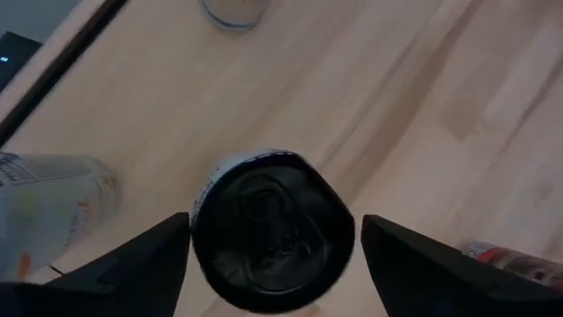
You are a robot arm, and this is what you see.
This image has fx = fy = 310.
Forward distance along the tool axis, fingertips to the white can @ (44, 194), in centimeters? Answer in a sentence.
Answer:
It's 1.6 centimeters.
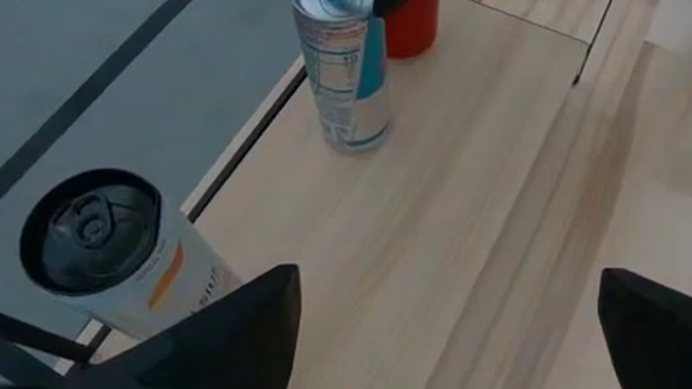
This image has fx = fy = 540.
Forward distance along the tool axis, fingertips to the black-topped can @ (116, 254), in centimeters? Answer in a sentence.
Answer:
It's 8.7 centimeters.
